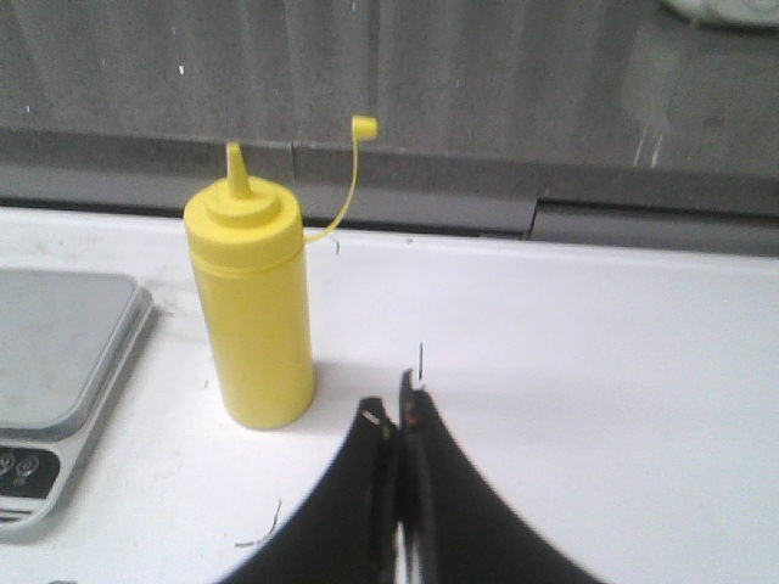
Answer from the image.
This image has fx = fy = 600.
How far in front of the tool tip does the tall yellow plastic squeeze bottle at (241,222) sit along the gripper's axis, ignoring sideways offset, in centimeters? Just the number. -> 19.4
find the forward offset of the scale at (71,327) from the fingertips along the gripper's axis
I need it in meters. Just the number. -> 0.278
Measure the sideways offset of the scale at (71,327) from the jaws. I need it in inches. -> left by 8.7
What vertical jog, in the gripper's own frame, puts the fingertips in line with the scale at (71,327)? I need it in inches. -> down by 4.2
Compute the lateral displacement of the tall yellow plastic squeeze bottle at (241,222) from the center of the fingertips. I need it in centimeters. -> left by 7.7
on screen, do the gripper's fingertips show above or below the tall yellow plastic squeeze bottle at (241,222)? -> below
